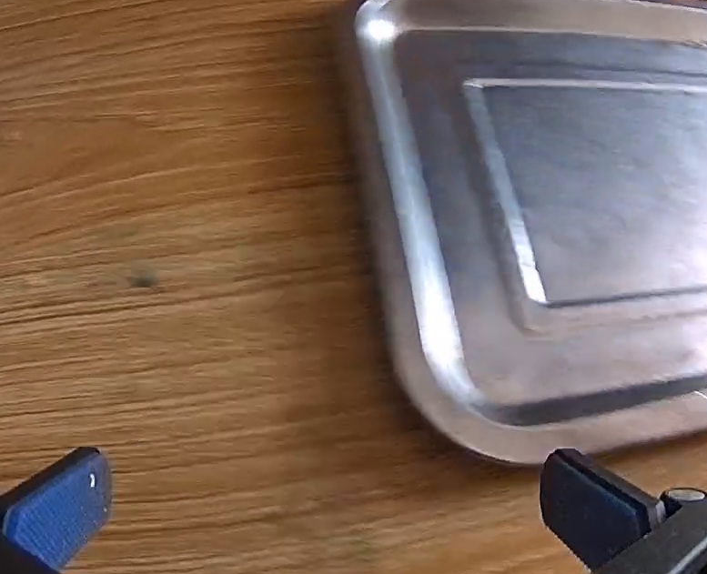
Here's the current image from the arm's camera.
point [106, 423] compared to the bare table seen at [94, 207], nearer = point [106, 423]
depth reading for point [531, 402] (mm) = 214
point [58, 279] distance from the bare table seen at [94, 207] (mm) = 30
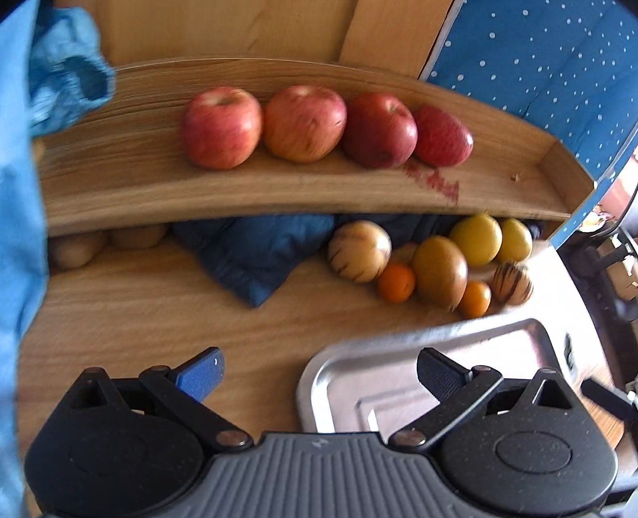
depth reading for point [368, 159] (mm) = 246
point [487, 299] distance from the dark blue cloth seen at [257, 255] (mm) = 218
